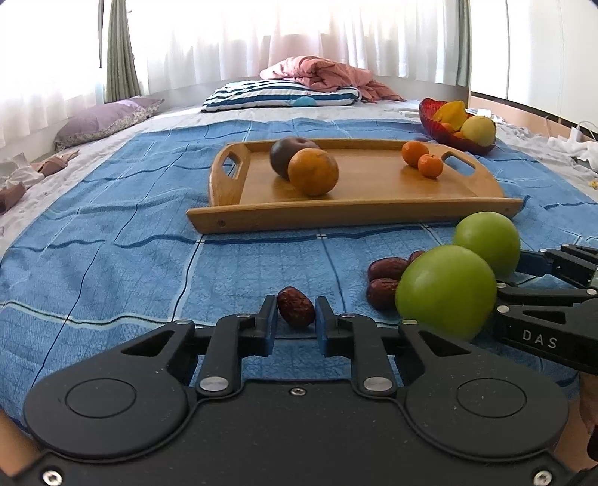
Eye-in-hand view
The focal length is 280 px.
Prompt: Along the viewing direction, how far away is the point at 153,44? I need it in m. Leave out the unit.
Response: 1.27

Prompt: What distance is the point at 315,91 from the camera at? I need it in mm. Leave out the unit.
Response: 1107

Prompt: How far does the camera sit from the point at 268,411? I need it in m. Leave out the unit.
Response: 0.05

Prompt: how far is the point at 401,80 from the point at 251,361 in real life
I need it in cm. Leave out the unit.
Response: 194

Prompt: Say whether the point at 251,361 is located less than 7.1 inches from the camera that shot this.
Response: yes

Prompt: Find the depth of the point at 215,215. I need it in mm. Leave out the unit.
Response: 244

